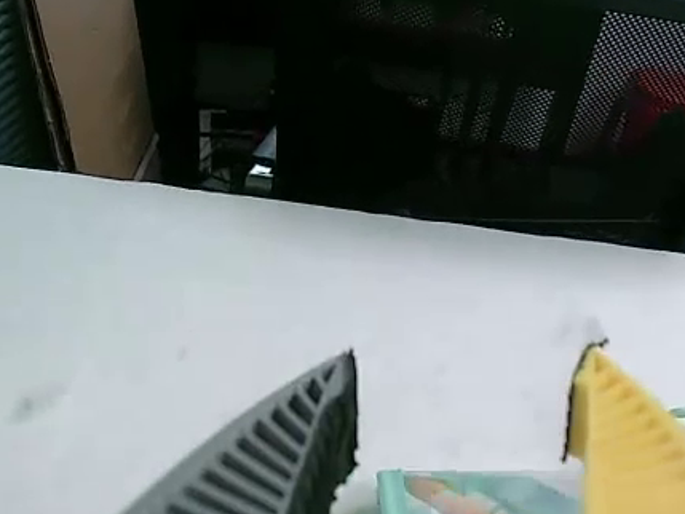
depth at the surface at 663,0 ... 47.0cm
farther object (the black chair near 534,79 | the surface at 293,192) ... The surface at 293,192
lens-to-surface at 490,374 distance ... 38.4cm
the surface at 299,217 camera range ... 49.6cm
